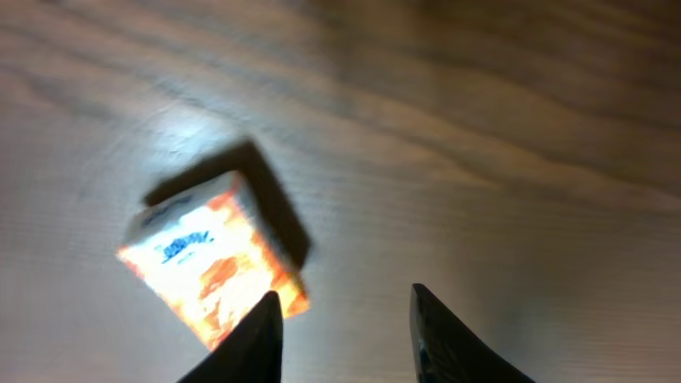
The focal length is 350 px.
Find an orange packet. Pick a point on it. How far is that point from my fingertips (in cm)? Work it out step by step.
Where the fingertips would meet: pixel (336, 316), depth ≈ 9.5 cm
Orange packet: pixel (202, 250), depth ≈ 14.1 cm
Forward = object depth - fingertip depth = 14.1 - 9.5 = 4.6 cm
Right of the fingertips ≈ -5.5 cm
Down from the fingertips ≈ -1.0 cm
Distance = √(forward² + right² + down²) = √(4.6² + (-5.5)² + (-1.0)²) = 7.2 cm
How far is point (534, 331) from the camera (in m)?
0.246
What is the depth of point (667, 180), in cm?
18.9
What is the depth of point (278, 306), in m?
0.090
